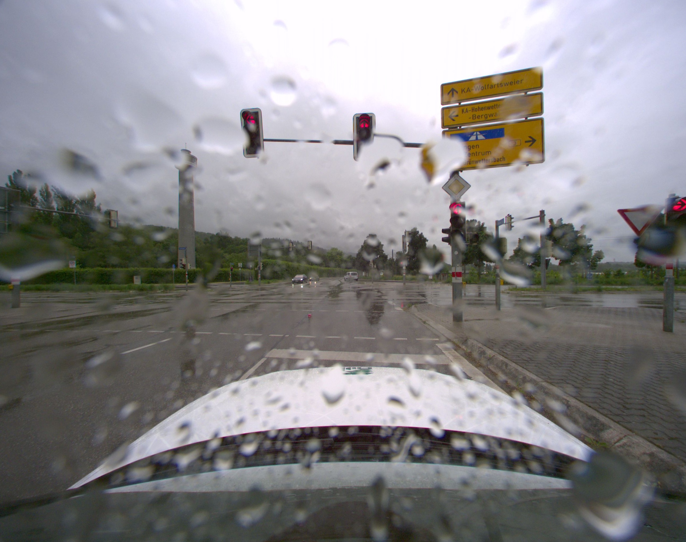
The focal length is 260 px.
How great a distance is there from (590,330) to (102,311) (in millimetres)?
17683

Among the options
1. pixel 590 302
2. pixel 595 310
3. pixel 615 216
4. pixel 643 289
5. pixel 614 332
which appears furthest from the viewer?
pixel 643 289

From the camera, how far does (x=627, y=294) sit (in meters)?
15.4

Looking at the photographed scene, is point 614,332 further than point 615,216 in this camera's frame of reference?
No

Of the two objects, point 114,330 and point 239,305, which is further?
point 239,305

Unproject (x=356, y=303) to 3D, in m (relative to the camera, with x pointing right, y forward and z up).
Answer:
(0.42, 12.38, -1.61)

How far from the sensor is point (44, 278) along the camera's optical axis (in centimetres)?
3922

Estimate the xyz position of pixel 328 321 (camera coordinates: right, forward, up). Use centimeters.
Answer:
(-58, 769, -155)

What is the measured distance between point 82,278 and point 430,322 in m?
54.2

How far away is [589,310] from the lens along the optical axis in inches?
361

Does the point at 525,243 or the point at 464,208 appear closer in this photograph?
the point at 464,208

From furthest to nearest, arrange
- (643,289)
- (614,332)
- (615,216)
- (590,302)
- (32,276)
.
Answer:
1. (32,276)
2. (643,289)
3. (590,302)
4. (615,216)
5. (614,332)

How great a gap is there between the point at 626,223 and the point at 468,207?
3.90 meters

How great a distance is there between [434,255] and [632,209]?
16.6 feet

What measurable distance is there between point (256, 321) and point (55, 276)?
172 ft

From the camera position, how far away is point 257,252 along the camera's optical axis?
39.2 metres

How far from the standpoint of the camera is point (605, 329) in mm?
6487

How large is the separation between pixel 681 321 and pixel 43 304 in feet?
92.1

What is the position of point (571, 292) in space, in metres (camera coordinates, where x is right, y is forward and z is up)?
(14.42, 16.54, -1.46)

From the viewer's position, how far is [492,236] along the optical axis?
38.0m

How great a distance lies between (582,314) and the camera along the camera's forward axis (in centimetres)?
853

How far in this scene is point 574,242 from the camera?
33.7 metres

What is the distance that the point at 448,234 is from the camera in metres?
8.07
